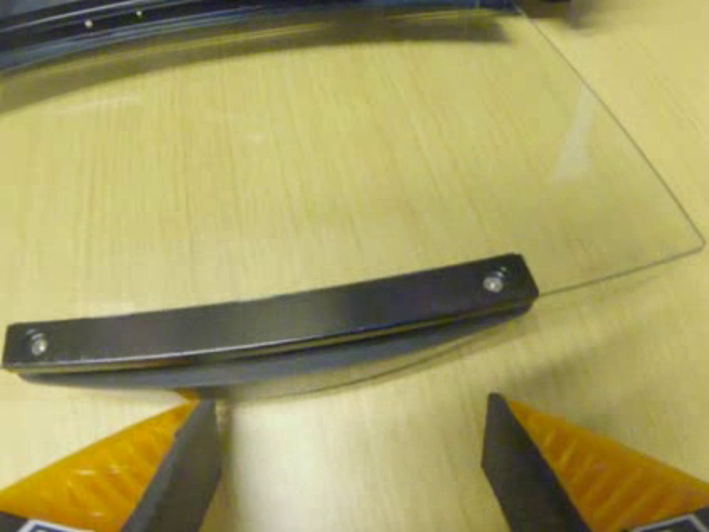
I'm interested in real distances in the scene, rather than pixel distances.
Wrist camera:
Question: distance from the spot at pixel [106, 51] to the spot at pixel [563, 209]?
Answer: 222 mm

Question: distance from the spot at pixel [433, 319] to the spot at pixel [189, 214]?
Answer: 99 mm

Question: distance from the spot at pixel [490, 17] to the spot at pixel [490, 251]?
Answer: 150 mm

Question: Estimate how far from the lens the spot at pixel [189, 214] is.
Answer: 192 mm

